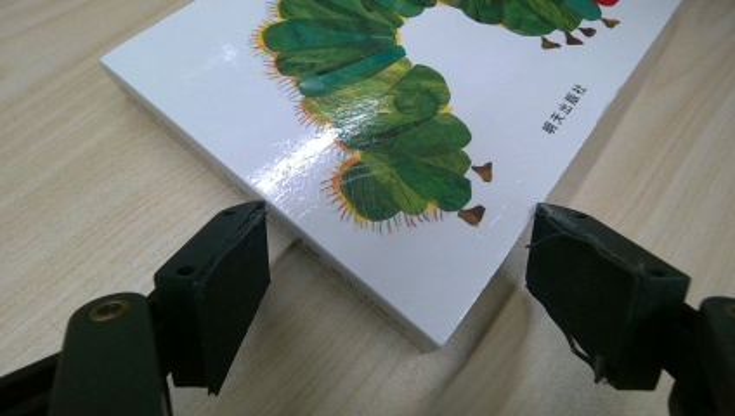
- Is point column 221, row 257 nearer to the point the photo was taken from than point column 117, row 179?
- yes
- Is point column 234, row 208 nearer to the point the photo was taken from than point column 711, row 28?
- yes
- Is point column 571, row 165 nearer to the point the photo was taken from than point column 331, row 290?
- no
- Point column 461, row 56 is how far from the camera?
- 11.9 centimetres
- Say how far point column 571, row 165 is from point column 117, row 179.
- 14.9 centimetres
